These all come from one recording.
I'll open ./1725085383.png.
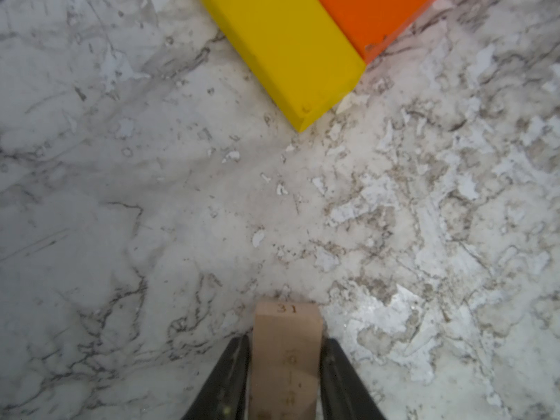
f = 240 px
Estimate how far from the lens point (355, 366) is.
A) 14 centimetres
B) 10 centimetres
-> B
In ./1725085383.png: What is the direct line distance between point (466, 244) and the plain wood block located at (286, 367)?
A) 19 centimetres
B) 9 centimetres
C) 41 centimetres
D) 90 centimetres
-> B
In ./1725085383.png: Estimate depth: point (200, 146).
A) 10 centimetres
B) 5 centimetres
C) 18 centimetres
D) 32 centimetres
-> A
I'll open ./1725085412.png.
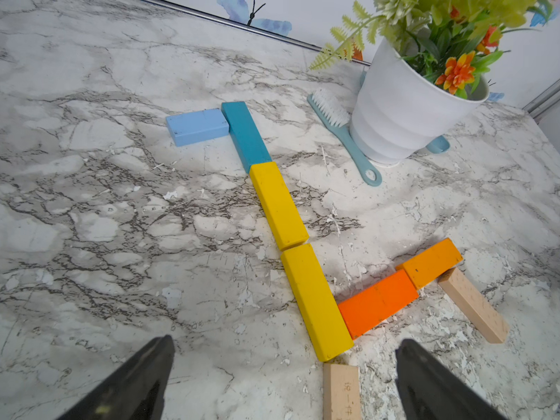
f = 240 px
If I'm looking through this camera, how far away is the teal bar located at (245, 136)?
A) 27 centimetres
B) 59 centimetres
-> A
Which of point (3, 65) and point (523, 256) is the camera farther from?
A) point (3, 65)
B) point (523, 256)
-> B
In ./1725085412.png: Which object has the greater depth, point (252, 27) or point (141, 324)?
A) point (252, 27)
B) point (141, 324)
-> A
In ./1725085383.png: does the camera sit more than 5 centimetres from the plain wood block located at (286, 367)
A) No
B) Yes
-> B
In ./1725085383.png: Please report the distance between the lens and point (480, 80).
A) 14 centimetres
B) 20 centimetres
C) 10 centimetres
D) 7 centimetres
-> C
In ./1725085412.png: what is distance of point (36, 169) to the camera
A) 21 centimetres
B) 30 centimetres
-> A
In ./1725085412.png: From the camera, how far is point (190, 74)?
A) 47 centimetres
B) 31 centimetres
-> B
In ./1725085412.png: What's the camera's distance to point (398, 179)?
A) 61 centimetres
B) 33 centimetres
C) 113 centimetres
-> B
